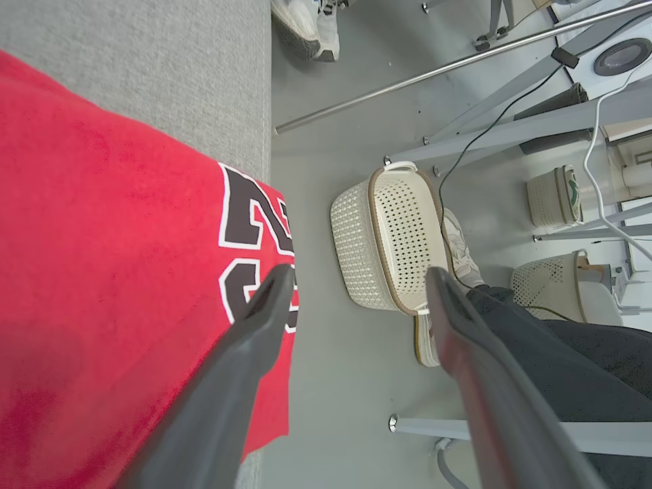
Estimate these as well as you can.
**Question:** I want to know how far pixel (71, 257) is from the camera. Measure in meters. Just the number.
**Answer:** 0.15

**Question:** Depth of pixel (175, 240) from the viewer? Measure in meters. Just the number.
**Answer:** 0.18

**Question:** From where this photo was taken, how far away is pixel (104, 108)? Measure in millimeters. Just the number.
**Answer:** 164

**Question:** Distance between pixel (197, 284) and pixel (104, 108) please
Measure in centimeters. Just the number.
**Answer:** 10

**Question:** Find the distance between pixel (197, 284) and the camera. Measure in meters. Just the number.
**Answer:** 0.19

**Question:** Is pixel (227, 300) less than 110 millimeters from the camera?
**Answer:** no

